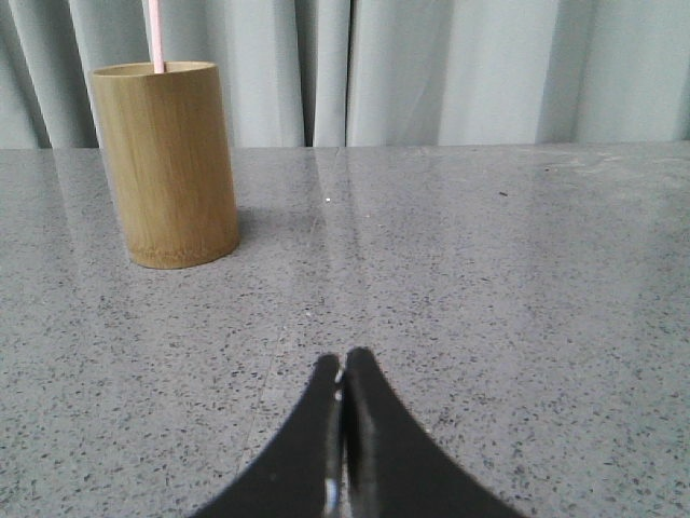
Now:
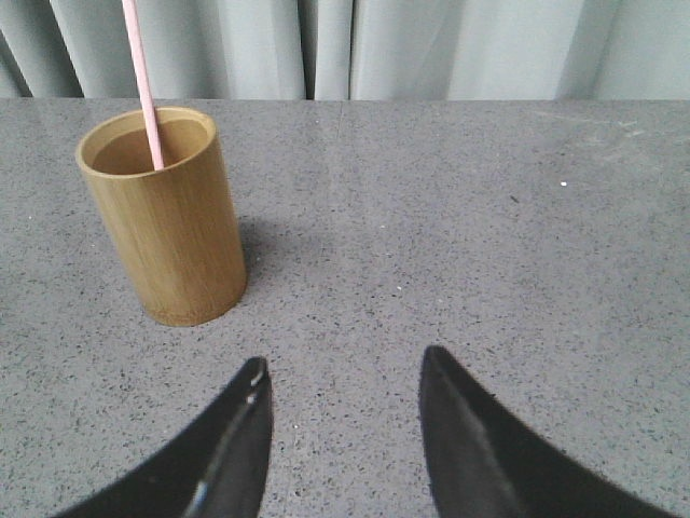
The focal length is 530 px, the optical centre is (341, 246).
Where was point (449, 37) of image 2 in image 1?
[434, 92]
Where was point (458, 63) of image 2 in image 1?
[444, 116]
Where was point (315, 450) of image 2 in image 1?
[300, 344]
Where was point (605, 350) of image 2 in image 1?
[604, 277]
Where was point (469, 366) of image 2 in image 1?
[464, 289]
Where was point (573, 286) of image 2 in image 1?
[566, 240]
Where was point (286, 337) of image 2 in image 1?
[275, 273]
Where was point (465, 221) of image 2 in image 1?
[455, 207]
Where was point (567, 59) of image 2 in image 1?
[542, 104]
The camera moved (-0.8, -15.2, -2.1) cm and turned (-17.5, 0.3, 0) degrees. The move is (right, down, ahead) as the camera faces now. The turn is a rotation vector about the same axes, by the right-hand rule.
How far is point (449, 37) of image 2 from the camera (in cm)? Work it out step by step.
In image 1: (434, 92)
Lens distortion: small
With the camera's turn undone = (434, 92) rotated by (17.5, -0.3, 0) degrees = (445, -107)
Parallax in y = -107 - 37 = -144 px
Pixels from centre = -107 - 246 = -353 px
Depth = (focal length · move down - pixels from centre · move ahead) / parallax = (530 · (-15.2) - (-353) · (-2.1)) / (-144) = (-8056 - 741.3) / (-144) = -8797.3 / (-144) = 61.1 cm
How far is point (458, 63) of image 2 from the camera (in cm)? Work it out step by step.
In image 1: (444, 116)
Lens distortion: small
With the camera's turn undone = (444, 116) rotated by (17.5, -0.3, 0) degrees = (455, -76)
Parallax in y = -76 - 63 = -139 px
Pixels from centre = -76 - 246 = -322 px
Depth = (focal length · move down - pixels from centre · move ahead) / parallax = (530 · (-15.2) - (-322) · (-2.1)) / (-139) = (-8056 - 676.2) / (-139) = -8732.2 / (-139) = 62.8 cm
